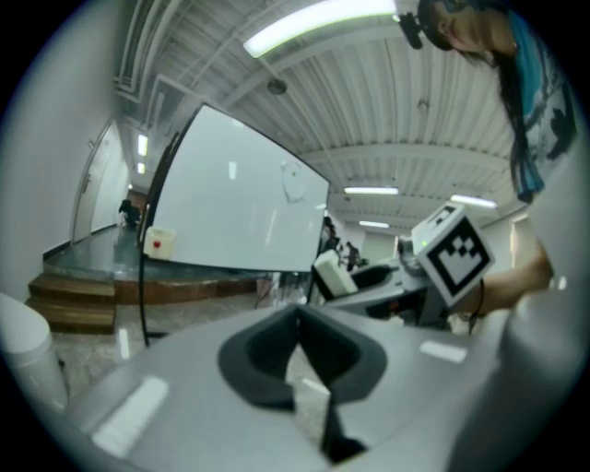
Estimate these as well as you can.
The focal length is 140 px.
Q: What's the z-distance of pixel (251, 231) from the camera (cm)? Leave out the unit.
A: 83
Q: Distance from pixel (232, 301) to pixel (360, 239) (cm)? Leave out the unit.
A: 431
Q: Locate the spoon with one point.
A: Not in the image.
